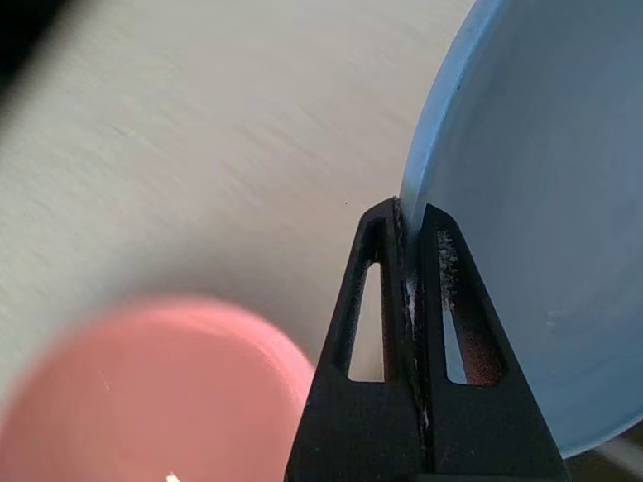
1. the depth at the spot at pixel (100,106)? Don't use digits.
Thirty-one centimetres.
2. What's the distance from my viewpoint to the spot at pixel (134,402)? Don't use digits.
Thirty-four centimetres.
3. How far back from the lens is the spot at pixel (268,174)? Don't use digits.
Thirty-four centimetres.
